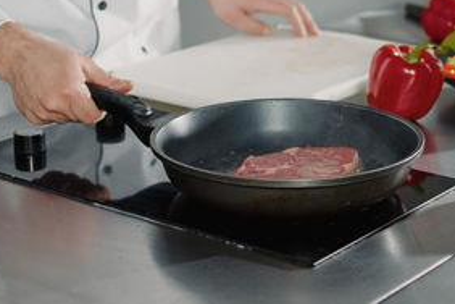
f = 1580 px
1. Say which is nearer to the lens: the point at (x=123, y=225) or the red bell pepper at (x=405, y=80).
the point at (x=123, y=225)
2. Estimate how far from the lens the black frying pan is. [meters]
Depth: 1.8 m.
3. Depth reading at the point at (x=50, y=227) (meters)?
Roughly 1.7 m from the viewpoint.
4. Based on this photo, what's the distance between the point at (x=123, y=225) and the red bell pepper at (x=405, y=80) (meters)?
Somewhere around 0.5 m.
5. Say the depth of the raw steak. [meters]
Roughly 1.7 m.
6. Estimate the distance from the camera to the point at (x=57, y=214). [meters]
It's about 1.7 m away.
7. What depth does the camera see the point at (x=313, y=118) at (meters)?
I'd estimate 1.8 m.
